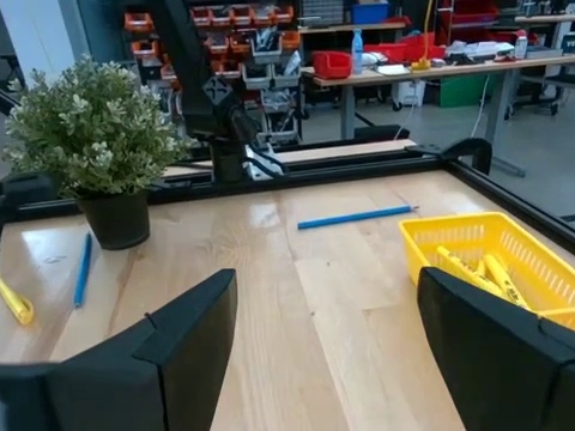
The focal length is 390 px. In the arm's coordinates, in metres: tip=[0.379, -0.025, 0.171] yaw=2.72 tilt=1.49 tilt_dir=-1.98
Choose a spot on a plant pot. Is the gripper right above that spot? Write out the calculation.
Plant pot: at (115, 213)
Spot straight below the gripper: below the picture
Offset right in the picture ~ -0.227 m
Offset up in the picture ~ 0.320 m
Picture right, in the arm's axes = (cos(yaw), sin(yaw)) = (cos(2.72), sin(2.72)) = (-0.912, 0.409)
Picture up, in the arm's axes = (-sin(yaw), cos(yaw)) = (-0.409, -0.912)
Move = offset right * picture right + offset up * picture up = -0.227 * (-0.912, 0.409) + 0.320 * (-0.409, -0.912) = (0.076, -0.385) m
New position = tip + move = (0.379, -0.025) + (0.076, -0.385) = (0.455, -0.410) m
Distance to move = sqrt(0.076**2 + (-0.385)**2) = 0.392 m
Lined up (within 0.02 m)? 0.392 >= 0.02, so no
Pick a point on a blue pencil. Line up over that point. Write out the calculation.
Blue pencil: at (381, 213)
Spot straight below the gripper: below the picture
Offset right in the picture ~ 0.103 m
Offset up in the picture ~ 0.395 m
Picture right, in the arm's axes = (cos(yaw), sin(yaw)) = (cos(2.72), sin(2.72)) = (-0.912, 0.409)
Picture up, in the arm's axes = (-sin(yaw), cos(yaw)) = (-0.409, -0.912)
Move = offset right * picture right + offset up * picture up = 0.103 * (-0.912, 0.409) + 0.395 * (-0.409, -0.912) = (-0.255, -0.318) m
New position = tip + move = (0.379, -0.025) + (-0.255, -0.318) = (0.124, -0.343) m
Distance to move = sqrt((-0.255)**2 + (-0.318)**2) = 0.408 m
Lined up already (within 0.02 m)? 0.408 >= 0.02, so no
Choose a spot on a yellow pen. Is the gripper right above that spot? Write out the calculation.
Yellow pen: at (17, 303)
Spot straight below the gripper: below the picture
Offset right in the picture ~ -0.304 m
Offset up in the picture ~ 0.222 m
Picture right, in the arm's axes = (cos(yaw), sin(yaw)) = (cos(2.72), sin(2.72)) = (-0.912, 0.409)
Picture up, in the arm's axes = (-sin(yaw), cos(yaw)) = (-0.409, -0.912)
Move = offset right * picture right + offset up * picture up = -0.304 * (-0.912, 0.409) + 0.222 * (-0.409, -0.912) = (0.186, -0.327) m
New position = tip + move = (0.379, -0.025) + (0.186, -0.327) = (0.565, -0.352) m
Distance to move = sqrt(0.186**2 + (-0.327)**2) = 0.376 m
Lined up (within 0.02 m)? 0.376 >= 0.02, so no
